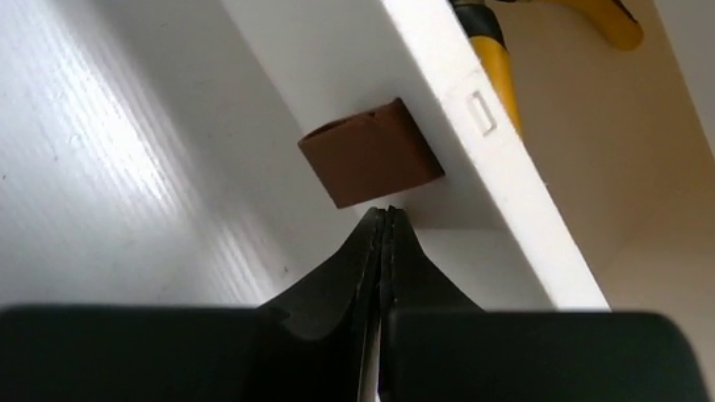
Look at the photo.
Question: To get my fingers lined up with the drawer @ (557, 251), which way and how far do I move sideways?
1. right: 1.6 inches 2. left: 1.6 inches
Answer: 1.

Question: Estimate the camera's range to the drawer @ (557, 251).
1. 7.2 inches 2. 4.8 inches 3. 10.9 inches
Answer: 2.

